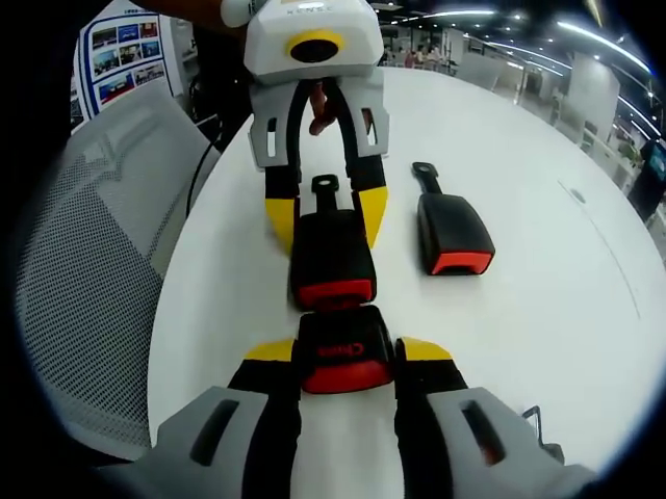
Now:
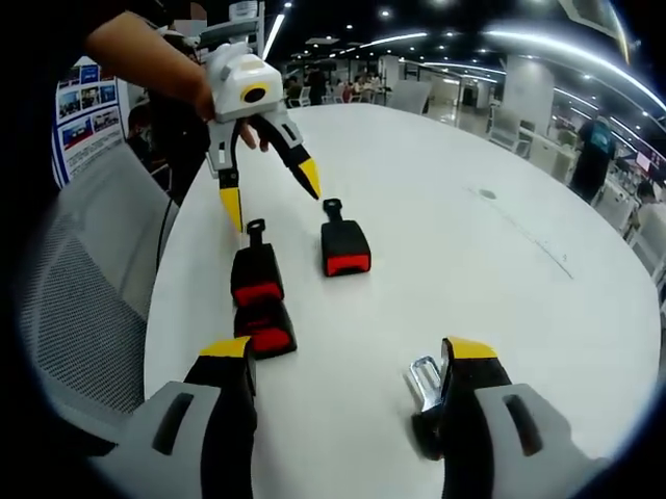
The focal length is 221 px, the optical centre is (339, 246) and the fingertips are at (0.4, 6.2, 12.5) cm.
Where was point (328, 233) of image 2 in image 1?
[434, 214]
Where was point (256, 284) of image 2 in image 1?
[336, 280]
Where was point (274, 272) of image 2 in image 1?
[364, 265]
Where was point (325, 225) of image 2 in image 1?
[424, 198]
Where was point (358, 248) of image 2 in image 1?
[479, 244]
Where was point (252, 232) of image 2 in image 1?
[319, 190]
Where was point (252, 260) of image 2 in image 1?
[328, 243]
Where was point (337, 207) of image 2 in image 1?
[432, 174]
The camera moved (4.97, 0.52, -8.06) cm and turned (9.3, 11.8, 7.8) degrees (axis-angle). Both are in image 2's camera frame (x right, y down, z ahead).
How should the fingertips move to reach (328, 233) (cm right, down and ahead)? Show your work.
Same point in image 1: (434, 214)
Lens distortion: too large to triangulate
Depth by eye ≈ 25.1 cm
Right of the camera = (x - centre x) · depth / focal length = (328 - 339) · 25.1 / 221 = -1.2 cm
Down from the camera = (y - centre y) · depth / focal length = (233 - 246) · 25.1 / 221 = -1.5 cm
From the fingertips = (right, down, depth) - fingertips = (-1.2, -1.5, 25.1) - (0.4, 6.2, 12.5) = (-1.6, -7.7, 12.6) cm
Would the fingertips close on that exact spot? no
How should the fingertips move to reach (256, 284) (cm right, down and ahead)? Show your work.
Same point in image 1: (336, 280)
Lens distortion: small
Without the rotation = (336, 280) rotated by (-9.3, -11.8, -7.8) degrees = (296, 323)
Disparity in x = 296 - 256 = 40 px
Pixels from centre = 296 - 339 = -43 px
Depth = (focal length · move right - pixels from centre · move ahead) / disparity = (221 · 4.97 - (-43) · (-8.06)) / 40 = (1098.37 - 346.58) / 40 = 751.79 / 40 = 18.8 cm
Right of the camera ≈ -7.5 cm
Down from the camera ≈ 3.5 cm
From the fingertips = (right, down, depth) - fingertips = (-7.5, 3.5, 18.8) - (0.4, 6.2, 12.5) = (-7.9, -2.7, 6.3) cm
Would the fingertips close on that exact spot? no
